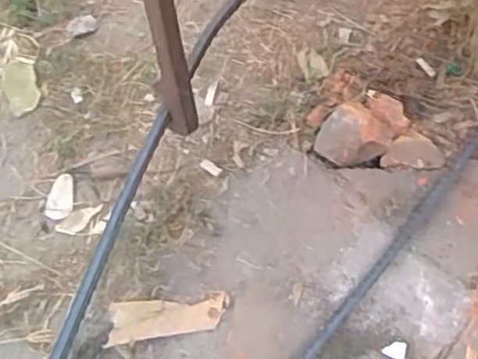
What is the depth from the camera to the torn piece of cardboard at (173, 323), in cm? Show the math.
Opposite edges: (112, 324), (228, 305)
True size across the view ≈ 11.4 cm
Apparent size = √((228 − 112)² + (324 − 305)²) = 118 px
Focal length ≈ 620 px
Distance = focal length × true size / apparent size = 620 × 11.4 / 118 = 59.9 cm
